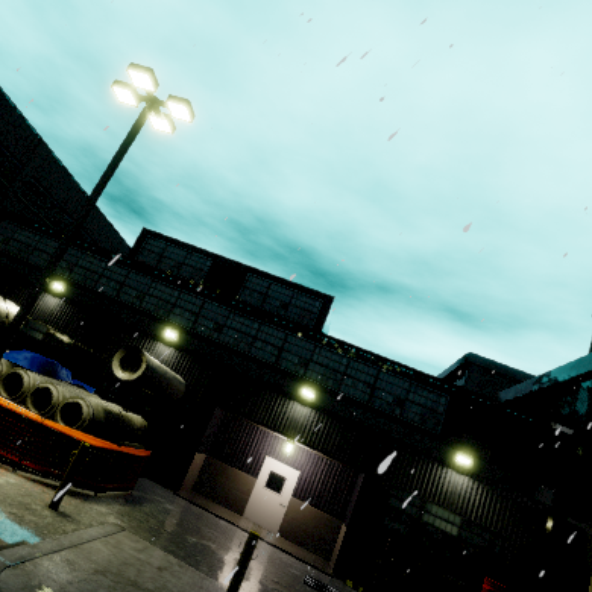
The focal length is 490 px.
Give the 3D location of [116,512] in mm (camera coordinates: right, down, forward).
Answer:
(-4408, 5210, 11701)

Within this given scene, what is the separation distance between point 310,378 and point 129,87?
41.3ft

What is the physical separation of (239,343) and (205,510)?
633 cm

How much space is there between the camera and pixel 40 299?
21029 millimetres

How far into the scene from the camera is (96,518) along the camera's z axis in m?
10.4

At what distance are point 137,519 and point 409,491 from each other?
402 inches

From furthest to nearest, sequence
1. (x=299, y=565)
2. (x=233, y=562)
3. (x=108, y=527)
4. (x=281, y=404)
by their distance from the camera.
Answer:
(x=281, y=404), (x=299, y=565), (x=233, y=562), (x=108, y=527)

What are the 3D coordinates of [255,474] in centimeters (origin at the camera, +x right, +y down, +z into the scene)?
(-179, 728, 2043)

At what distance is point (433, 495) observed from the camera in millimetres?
18268

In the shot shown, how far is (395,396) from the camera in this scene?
1952 cm

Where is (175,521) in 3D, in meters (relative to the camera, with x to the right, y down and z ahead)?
(-3.48, 6.32, 13.83)

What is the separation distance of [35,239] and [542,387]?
24325mm

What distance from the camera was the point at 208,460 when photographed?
2062cm

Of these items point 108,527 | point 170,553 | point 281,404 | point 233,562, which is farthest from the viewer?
point 281,404

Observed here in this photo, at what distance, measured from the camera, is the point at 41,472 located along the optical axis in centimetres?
1085

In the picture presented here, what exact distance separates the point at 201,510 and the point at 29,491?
8.43 m

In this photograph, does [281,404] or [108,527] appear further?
[281,404]

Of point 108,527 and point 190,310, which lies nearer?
point 108,527

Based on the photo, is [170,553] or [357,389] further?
[357,389]

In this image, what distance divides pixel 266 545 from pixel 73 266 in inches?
564

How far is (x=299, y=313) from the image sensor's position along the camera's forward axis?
23.9 m

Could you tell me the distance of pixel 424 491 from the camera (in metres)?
18.3

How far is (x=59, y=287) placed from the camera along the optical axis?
2099cm
